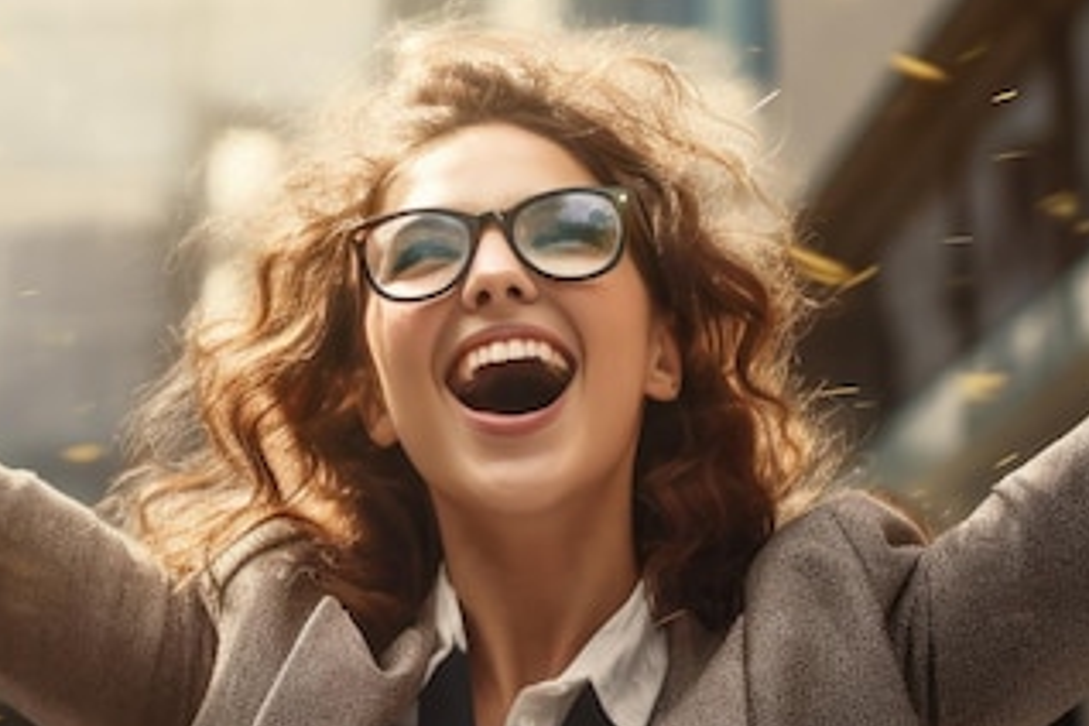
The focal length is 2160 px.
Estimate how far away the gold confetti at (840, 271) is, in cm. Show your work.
Edge pixels: (790, 251), (877, 273)
Actual span: about 7.8 cm
Apparent span = sqrt((877 - 790)^2 + (273 - 251)^2) = 90 px
Depth = focal length * actual span / apparent span = 2160 * 7.8 / 90 = 187.2 cm
